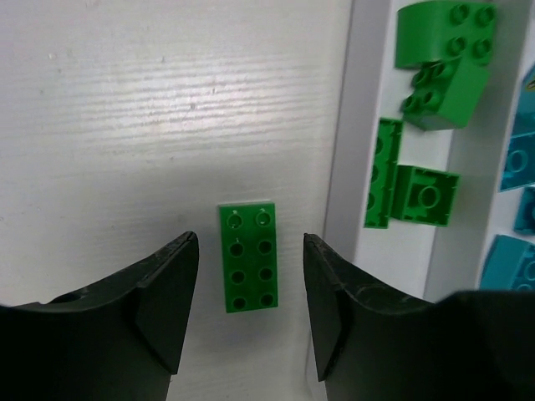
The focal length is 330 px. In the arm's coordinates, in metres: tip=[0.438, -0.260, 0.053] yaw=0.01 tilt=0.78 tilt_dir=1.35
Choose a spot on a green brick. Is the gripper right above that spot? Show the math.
Green brick: at (248, 256)
Where the gripper would land: (239, 226)
Error right in the image ≈ 0.005 m
Error up in the image ≈ -0.017 m
Image right, in the arm's axes = (cos(yaw), sin(yaw)) = (cos(0.01), sin(0.01)) = (1.000, 0.010)
Image up, in the arm's axes = (-sin(yaw), cos(yaw)) = (-0.010, 1.000)
Move = error right · image right + error up · image up = 0.005 · (1.000, 0.010) + (-0.017) · (-0.010, 1.000) = (0.005, -0.017) m
Goal = tip + move = (0.438, -0.260) + (0.005, -0.017) = (0.443, -0.277) m
Distance to move = √(0.005² + (-0.017)²) = 0.018 m
Lined up (within 0.02 m)? 0.018 < 0.02, so yes
